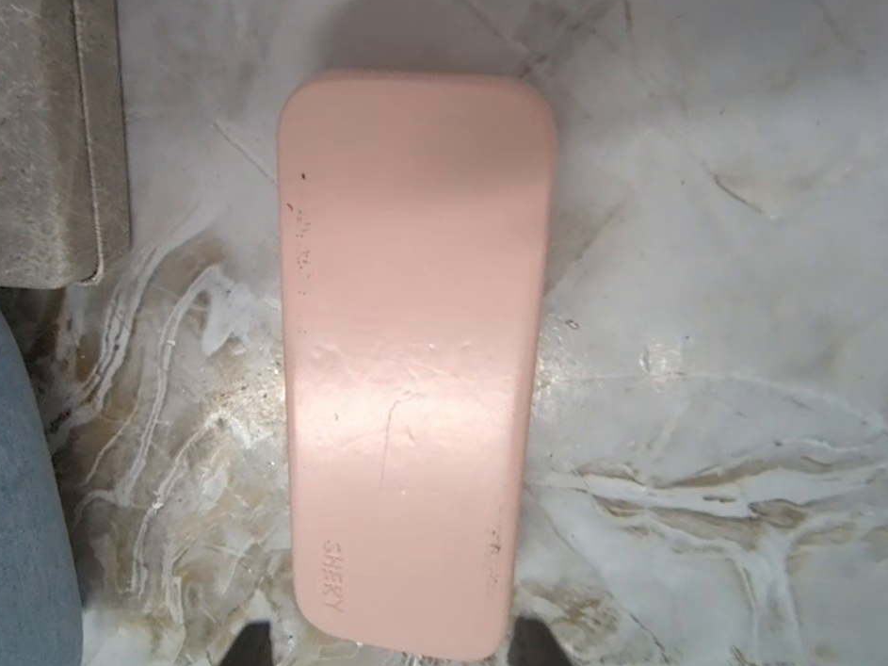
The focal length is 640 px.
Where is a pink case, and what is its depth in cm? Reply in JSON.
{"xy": [411, 159], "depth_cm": 15.2}
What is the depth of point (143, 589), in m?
0.254
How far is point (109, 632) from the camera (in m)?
0.265
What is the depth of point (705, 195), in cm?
17.0
